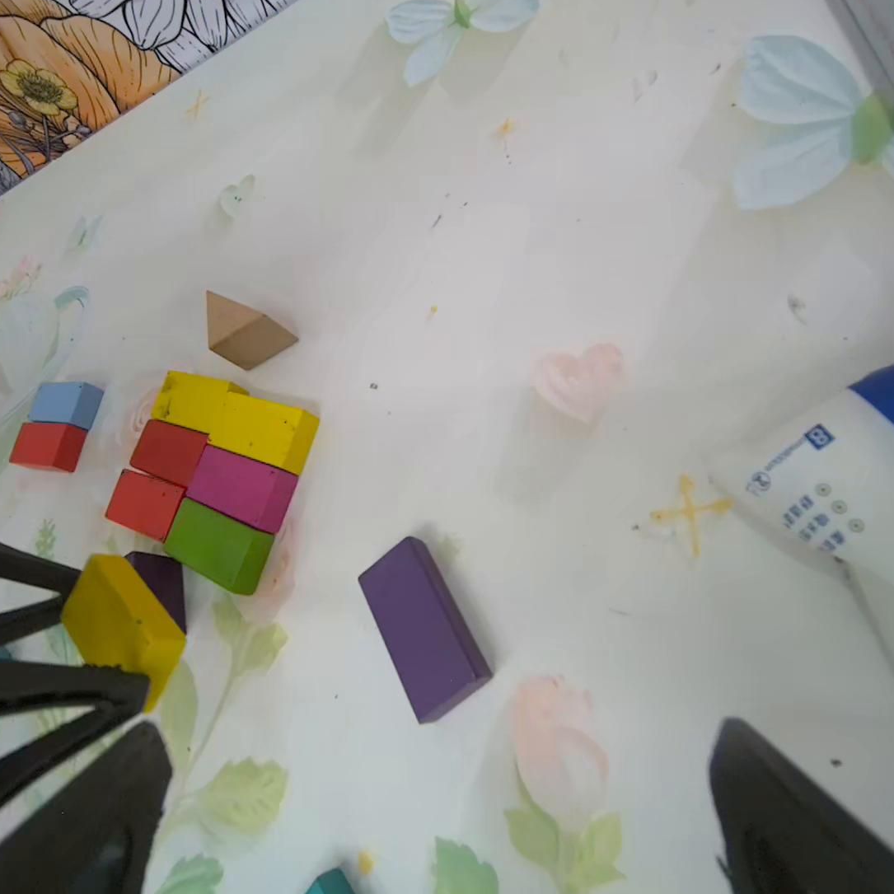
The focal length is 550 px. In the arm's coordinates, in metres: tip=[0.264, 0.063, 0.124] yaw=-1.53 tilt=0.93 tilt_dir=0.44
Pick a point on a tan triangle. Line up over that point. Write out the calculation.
Tan triangle: at (250, 330)
Where the gripper would land: (596, 703)
Offset right in the image ≈ -0.167 m
Offset up in the image ≈ 0.168 m
Image right, in the arm's axes = (cos(yaw), sin(yaw)) = (cos(-1.53), sin(-1.53)) = (0.041, -0.999)
Image up, in the arm's axes = (-sin(yaw), cos(yaw)) = (0.999, 0.041)
Move = offset right × image right + offset up × image up = -0.167 × (0.041, -0.999) + 0.168 × (0.999, 0.041) = (0.161, 0.174) m
Target = tip + move = (0.264, 0.063) + (0.161, 0.174) = (0.425, 0.237) m
Distance to move = √(0.161² + 0.174²) = 0.237 m
Lined up already (within 0.02 m)? 0.237 ≥ 0.02, so no
